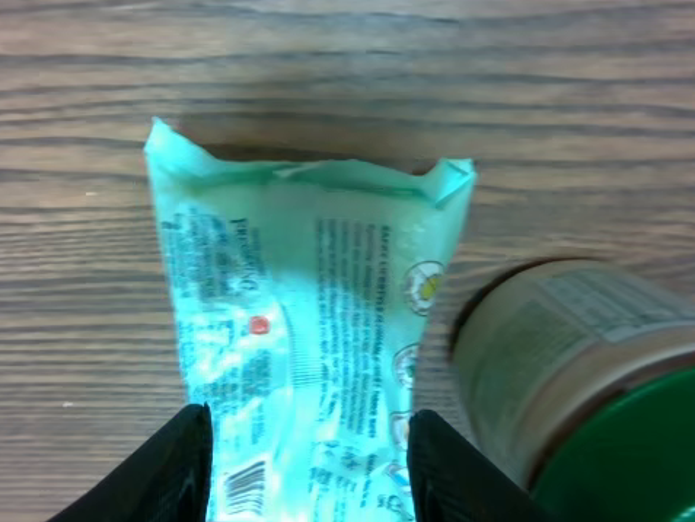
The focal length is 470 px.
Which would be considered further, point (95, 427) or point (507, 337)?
point (95, 427)

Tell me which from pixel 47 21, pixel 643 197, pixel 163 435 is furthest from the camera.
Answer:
pixel 643 197

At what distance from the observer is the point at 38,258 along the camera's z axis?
13.5 centimetres

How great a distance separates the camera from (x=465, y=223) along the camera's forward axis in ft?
0.451

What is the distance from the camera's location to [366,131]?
5.07 inches

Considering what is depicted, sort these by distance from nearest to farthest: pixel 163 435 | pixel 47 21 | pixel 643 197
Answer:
pixel 163 435, pixel 47 21, pixel 643 197

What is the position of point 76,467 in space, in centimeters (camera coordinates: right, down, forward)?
(-9.4, 7.2, 15.7)

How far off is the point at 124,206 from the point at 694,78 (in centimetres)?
15.8

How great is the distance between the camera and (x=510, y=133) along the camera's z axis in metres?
0.131

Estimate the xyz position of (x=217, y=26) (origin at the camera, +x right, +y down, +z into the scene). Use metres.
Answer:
(-0.034, -0.061, 0.120)

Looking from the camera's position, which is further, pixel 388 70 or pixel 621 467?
pixel 388 70

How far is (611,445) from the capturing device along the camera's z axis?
0.088 m

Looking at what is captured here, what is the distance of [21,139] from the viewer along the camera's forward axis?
0.125 meters

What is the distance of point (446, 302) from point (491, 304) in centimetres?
1.3

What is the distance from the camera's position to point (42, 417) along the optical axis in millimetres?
151

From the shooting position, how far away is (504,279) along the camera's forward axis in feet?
0.468

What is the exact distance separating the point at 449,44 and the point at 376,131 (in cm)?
2.8

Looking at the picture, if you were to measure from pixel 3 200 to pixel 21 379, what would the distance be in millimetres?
59

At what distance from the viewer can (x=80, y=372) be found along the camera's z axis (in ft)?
0.480

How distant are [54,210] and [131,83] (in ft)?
0.143

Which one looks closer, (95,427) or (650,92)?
(650,92)

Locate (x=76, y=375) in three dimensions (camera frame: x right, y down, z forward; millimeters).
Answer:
(-88, 37, 147)

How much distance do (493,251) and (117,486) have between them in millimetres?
113
